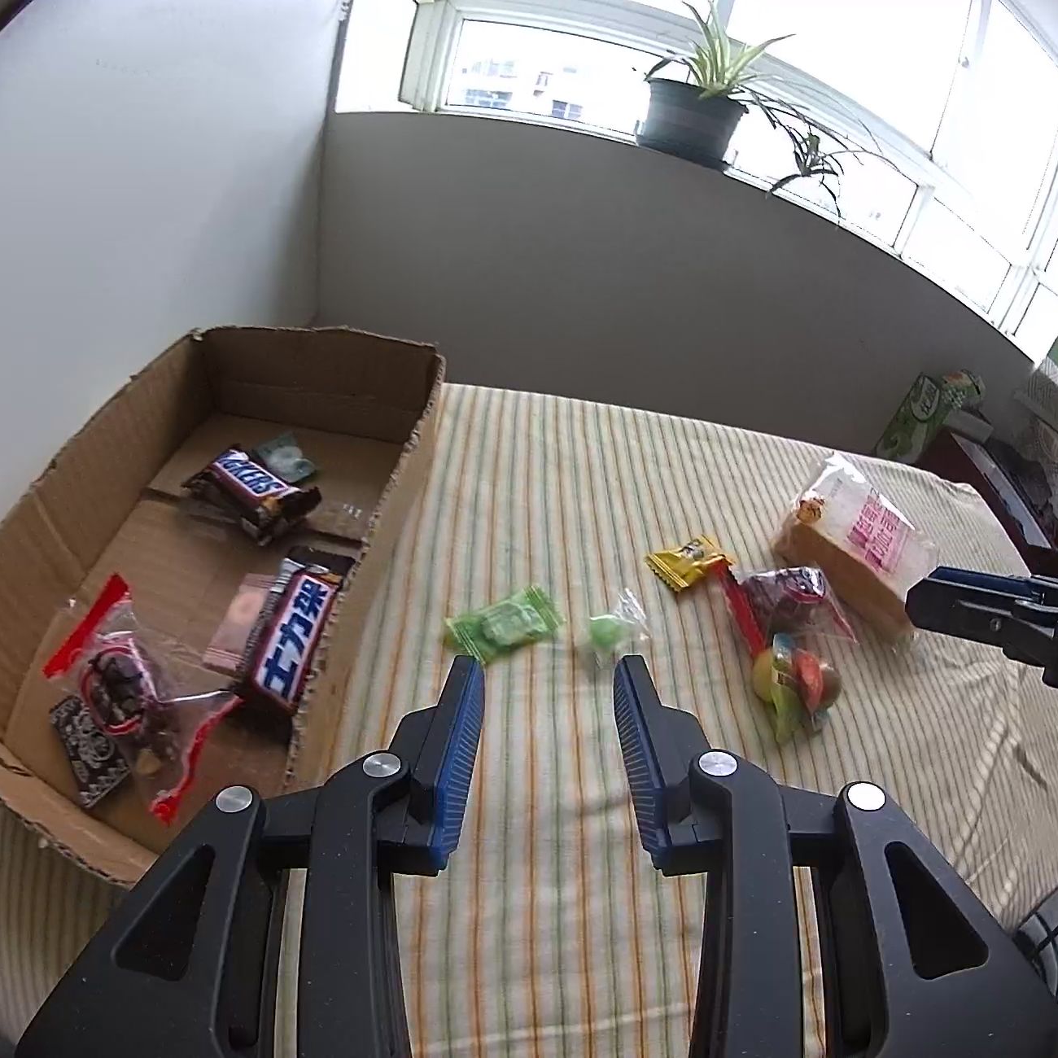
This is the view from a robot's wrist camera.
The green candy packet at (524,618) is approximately 2 centimetres in width.
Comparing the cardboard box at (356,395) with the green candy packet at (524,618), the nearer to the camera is the green candy packet.
